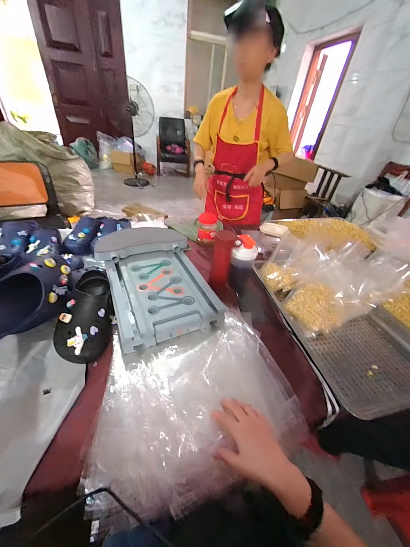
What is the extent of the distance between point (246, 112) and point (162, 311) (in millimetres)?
1058

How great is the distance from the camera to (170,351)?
558 millimetres

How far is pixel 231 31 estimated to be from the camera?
0.93m

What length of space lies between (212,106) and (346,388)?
1359mm

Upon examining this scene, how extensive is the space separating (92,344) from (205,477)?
0.37 meters

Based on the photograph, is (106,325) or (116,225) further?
(116,225)

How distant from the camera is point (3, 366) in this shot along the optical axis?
0.54 meters

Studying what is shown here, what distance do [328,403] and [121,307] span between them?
593 mm

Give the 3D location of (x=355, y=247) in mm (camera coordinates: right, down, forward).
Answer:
(622, -107, 903)

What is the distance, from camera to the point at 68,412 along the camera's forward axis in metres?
0.46

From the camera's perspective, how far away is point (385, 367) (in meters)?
0.65

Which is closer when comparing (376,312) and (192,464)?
(192,464)

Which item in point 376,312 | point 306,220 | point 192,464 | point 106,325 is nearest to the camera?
point 192,464

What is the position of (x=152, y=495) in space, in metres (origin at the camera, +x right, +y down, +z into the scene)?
(-0.087, 0.365, 0.359)

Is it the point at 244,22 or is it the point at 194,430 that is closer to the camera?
the point at 194,430

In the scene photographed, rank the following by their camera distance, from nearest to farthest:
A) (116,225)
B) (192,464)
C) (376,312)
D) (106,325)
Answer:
(192,464) → (106,325) → (376,312) → (116,225)

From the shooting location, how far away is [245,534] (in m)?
0.37

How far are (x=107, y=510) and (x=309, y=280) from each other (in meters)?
0.76

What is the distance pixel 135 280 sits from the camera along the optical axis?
0.74m

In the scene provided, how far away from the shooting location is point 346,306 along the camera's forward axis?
733 millimetres

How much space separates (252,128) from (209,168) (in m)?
0.35

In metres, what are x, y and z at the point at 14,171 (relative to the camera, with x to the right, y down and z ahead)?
(-1.839, -0.987, 2.103)

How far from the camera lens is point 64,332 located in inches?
20.71
